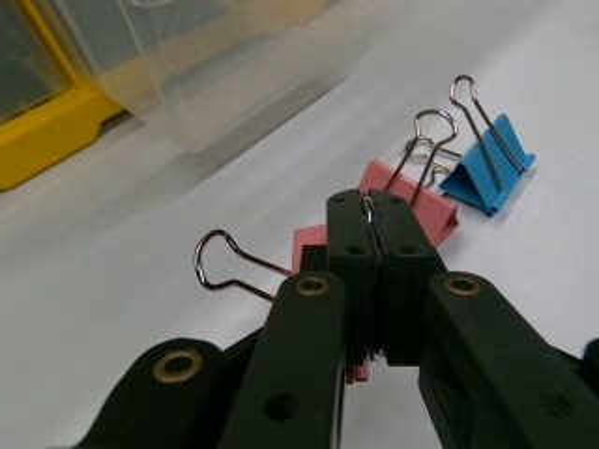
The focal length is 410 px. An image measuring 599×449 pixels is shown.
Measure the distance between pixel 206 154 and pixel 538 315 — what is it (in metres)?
0.170

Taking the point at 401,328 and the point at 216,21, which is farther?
the point at 216,21

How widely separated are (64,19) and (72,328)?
133 millimetres

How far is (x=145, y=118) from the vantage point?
0.646 ft

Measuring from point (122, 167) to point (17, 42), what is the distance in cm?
7.1

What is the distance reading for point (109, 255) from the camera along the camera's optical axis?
182mm

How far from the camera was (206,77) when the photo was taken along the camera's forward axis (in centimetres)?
16.8

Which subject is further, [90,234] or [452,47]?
[452,47]

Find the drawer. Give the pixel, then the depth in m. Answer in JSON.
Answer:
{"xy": [212, 64], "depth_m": 0.166}

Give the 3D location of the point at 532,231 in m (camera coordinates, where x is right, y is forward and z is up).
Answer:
(0.097, 0.161, -0.003)

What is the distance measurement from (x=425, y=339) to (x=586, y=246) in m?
0.117

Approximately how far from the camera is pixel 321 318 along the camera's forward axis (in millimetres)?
65

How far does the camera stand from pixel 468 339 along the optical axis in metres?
0.058

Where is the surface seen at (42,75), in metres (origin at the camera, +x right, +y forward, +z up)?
(-0.129, 0.217, 0.075)

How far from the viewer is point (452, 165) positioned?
0.623ft

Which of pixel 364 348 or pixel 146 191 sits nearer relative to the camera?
pixel 364 348

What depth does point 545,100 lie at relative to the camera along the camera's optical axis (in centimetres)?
21.3

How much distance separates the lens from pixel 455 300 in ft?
0.220
